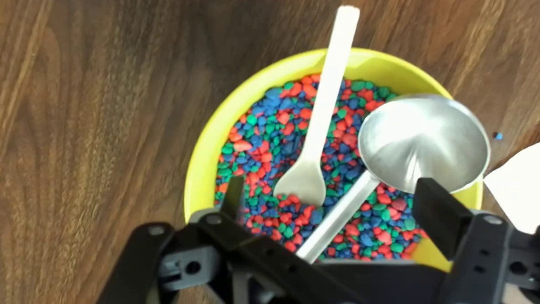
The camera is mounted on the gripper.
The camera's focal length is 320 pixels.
Estimate depth: the spot at pixel <303, 122>. In mm, please. 209
For the spot at pixel <348, 195> and the spot at pixel <104, 254>, which is farther from the camera? spot at pixel <104, 254>
need distance the spot at pixel <470, 287> to the spot at pixel <104, 254>
In mm, please. 255
Give the 3D distance separating the spot at pixel <390, 104> and the spot at pixel <31, 20>. In mm, please. 239
What's the distance between the spot at pixel <51, 199> and the spot at pixel <303, 122> in mm? 195
Compute the depth of the spot at pixel <31, 20> in camera coordinates. In mm, please. 218
